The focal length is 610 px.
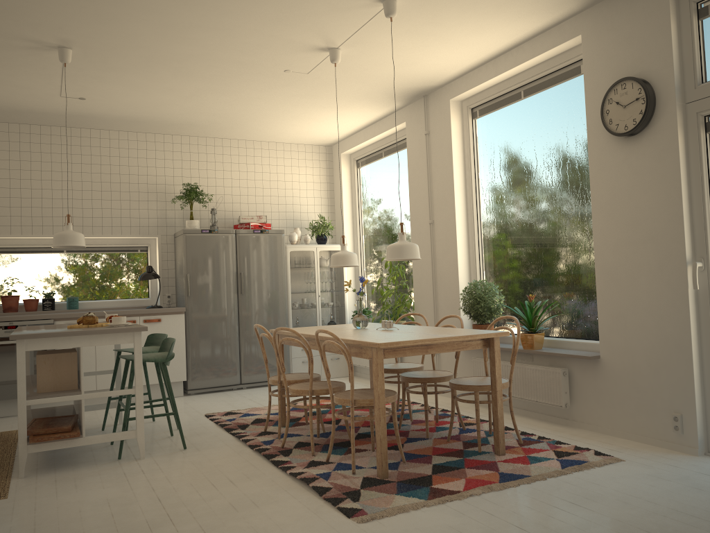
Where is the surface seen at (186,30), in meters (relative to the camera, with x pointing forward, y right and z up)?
(4.28, -1.18, 1.61)

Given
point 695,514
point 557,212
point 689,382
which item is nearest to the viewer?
point 695,514

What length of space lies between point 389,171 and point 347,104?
1103 mm

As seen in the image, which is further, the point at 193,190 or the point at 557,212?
the point at 193,190

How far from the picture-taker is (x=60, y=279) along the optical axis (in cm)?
659

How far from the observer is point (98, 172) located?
666 centimetres

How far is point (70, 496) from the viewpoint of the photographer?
131 inches

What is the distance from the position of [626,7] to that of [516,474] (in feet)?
9.75

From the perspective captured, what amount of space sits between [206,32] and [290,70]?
37.6 inches

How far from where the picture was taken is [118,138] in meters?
6.77

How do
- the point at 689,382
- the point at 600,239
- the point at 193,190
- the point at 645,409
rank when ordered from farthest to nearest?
the point at 193,190, the point at 600,239, the point at 645,409, the point at 689,382

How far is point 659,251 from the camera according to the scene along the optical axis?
376 centimetres

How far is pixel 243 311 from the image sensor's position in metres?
6.77

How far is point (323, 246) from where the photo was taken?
7312mm

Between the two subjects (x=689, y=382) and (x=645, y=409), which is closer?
(x=689, y=382)

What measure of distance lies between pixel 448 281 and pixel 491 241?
0.56m

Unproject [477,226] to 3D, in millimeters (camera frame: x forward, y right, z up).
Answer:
(5604, 1115, 322)

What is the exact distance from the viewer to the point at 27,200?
633 cm

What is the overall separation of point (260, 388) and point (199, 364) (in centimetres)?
73

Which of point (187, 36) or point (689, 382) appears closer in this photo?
point (689, 382)

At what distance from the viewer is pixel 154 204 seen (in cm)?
691

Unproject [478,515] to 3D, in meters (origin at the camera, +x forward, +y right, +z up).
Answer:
(2.80, 0.56, -1.15)

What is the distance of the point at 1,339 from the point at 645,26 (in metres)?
5.80
